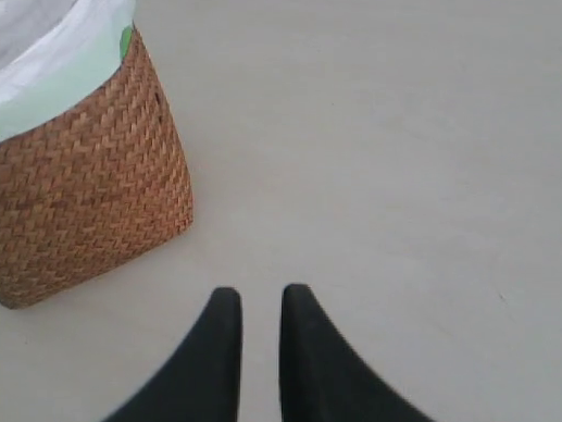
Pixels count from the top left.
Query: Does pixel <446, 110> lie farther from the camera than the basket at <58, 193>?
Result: Yes.
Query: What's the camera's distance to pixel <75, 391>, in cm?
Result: Approximately 36.9 cm.
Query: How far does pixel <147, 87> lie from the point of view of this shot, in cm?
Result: Approximately 33.9 cm.
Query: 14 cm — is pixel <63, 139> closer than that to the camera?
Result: No.
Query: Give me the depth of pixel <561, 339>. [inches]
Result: Approximately 13.2 in.
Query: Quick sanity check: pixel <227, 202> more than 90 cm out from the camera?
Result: No.
